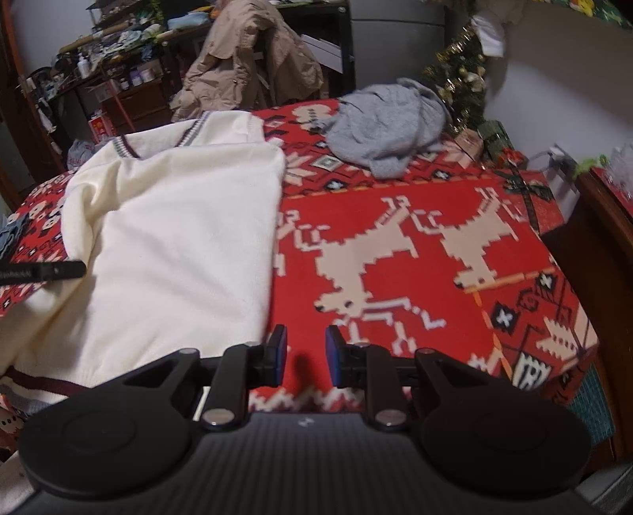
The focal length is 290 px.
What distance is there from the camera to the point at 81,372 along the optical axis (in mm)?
186

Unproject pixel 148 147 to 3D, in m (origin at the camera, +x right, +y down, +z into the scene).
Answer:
(-0.259, -0.188, 0.412)

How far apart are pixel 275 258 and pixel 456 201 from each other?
194mm

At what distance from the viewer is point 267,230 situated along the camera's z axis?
0.268m

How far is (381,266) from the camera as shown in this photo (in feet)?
0.762

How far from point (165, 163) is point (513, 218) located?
1.421ft

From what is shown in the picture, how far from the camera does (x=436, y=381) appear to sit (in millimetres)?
67

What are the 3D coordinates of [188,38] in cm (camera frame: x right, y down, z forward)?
(-61.6, -116.9, 112.6)

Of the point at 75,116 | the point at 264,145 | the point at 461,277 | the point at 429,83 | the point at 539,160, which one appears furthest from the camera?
the point at 75,116

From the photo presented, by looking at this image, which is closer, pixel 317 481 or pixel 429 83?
pixel 317 481

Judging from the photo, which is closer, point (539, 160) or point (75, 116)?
point (539, 160)

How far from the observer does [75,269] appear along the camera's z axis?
0.728 feet

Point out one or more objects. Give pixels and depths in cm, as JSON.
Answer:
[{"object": "grey garment", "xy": [388, 127], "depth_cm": 34.1}, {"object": "red bedspread", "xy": [415, 277], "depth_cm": 22.0}]

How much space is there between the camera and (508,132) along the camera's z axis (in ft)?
3.113

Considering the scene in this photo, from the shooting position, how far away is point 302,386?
176 mm

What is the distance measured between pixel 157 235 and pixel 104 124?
2025 millimetres

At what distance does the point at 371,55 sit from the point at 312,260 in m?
1.435

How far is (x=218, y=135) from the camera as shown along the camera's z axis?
431mm
